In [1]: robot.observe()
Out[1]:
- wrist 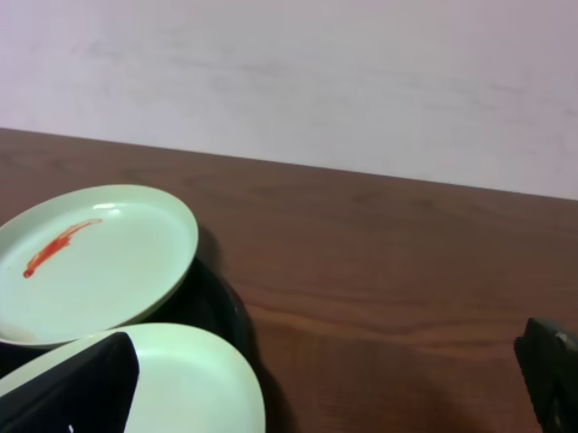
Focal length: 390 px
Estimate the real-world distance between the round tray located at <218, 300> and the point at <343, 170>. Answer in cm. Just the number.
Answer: 35.0
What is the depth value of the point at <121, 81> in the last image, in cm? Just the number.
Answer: 61.3
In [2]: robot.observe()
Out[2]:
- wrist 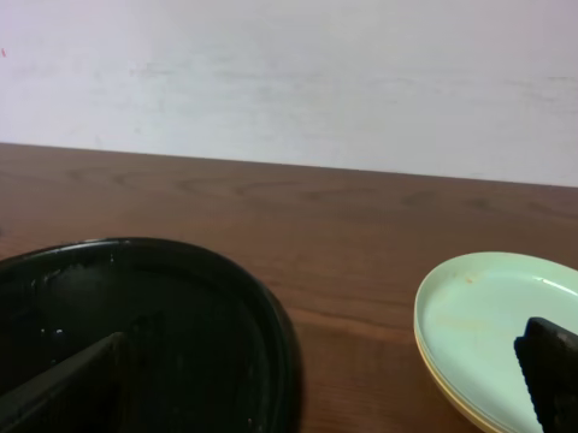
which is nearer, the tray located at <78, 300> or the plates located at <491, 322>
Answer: plates
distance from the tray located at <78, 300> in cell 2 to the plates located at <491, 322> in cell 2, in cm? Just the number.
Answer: 36.5
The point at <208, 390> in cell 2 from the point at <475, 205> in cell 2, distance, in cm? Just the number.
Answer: 40.3
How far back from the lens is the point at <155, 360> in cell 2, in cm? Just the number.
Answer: 30.7
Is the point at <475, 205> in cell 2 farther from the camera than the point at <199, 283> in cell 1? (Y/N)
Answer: Y
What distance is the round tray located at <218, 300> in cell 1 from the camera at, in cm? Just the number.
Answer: 32.5
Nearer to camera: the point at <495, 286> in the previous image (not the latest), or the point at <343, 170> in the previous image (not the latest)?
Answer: point at <495, 286> in the previous image (not the latest)
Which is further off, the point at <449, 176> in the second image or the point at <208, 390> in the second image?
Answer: point at <449, 176> in the second image
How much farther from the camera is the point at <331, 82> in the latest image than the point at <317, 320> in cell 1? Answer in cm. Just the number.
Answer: 22.5
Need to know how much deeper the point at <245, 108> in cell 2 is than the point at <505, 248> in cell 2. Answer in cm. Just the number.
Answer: 20.3
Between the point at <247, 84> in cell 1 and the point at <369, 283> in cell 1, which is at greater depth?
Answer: point at <247, 84> in cell 1
